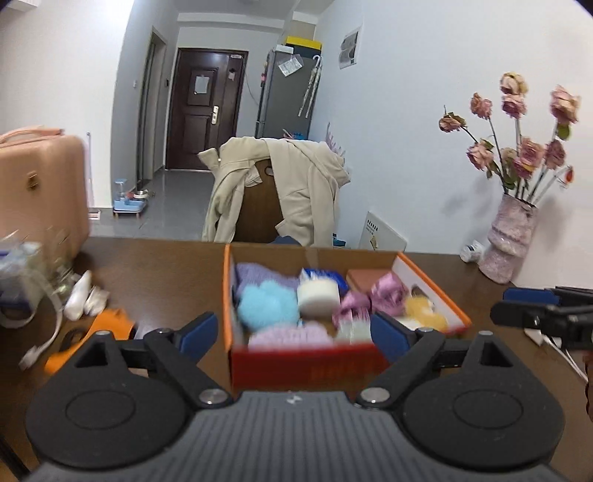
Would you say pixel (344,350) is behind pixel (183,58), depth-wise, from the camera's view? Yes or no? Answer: no
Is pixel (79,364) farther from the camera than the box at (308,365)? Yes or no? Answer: no
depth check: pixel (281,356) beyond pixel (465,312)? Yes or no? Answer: no
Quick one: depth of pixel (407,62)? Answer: 1.138 meters
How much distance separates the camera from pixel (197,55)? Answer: 3.494 meters
